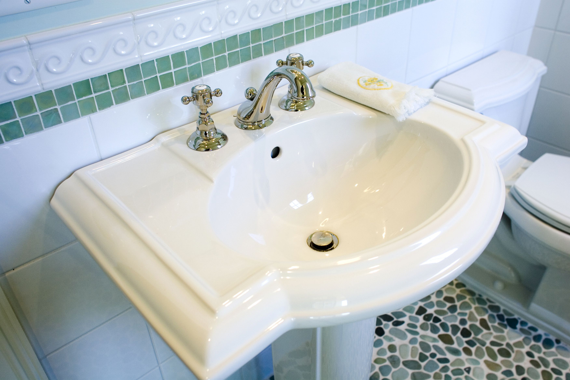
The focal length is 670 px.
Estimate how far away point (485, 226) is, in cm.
108.8
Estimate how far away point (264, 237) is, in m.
1.268
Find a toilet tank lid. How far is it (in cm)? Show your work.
Position in the image: (491, 81)
Opposite edges: (437, 96), (545, 66)
Apparent span = √((545 − 437)² + (96 − 66)²) = 112 px
True span ≈ 31.0 cm
Distance = focal length × true span ÷ apparent span = 670 × 31.0 ÷ 112 = 185.4 cm
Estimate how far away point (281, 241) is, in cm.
128.6
